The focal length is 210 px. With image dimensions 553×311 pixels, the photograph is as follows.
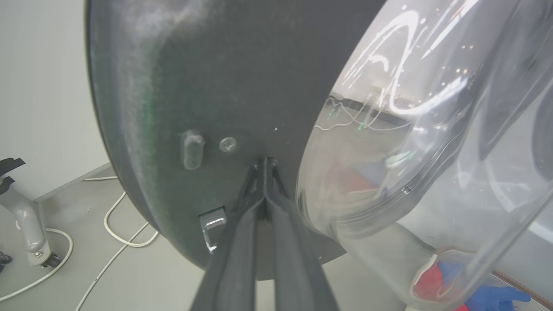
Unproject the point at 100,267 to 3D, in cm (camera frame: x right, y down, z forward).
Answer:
(-47.6, 32.0, 55.9)

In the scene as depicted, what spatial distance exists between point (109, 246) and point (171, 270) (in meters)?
0.229

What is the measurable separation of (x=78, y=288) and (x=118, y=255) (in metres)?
0.109

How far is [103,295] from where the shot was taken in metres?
0.500

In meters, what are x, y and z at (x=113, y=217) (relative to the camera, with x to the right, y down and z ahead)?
(-0.536, 0.226, 0.695)

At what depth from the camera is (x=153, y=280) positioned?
0.524 meters

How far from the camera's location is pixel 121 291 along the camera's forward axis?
50.6 centimetres

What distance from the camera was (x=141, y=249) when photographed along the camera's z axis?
59.2 cm

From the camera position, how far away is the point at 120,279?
0.528 metres

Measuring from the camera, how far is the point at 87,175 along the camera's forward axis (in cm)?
80.7

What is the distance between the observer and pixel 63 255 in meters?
0.591

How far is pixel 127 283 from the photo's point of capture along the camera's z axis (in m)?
0.521

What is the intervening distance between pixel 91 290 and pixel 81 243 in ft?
0.590

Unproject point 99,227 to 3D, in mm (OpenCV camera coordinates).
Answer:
(-563, 249, 664)

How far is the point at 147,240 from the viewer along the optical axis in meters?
0.610

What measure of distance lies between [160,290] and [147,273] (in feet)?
0.209

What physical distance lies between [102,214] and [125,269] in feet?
0.857
